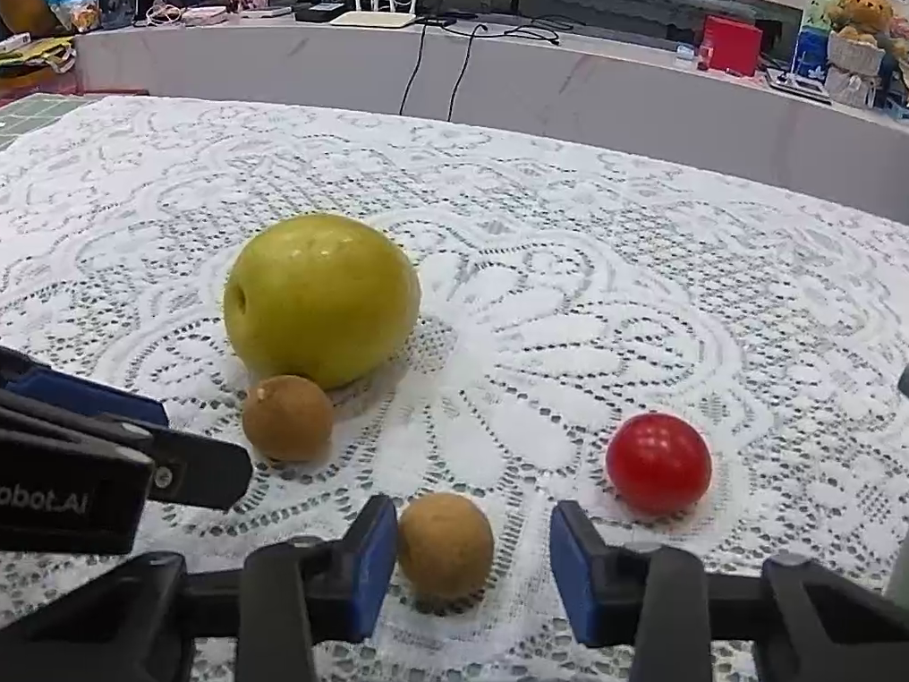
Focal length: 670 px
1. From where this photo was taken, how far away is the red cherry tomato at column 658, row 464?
Approximately 0.185 m.
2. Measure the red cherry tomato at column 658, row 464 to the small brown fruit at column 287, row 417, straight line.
roughly 0.108 m
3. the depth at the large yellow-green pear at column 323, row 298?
Maybe 0.198 m.
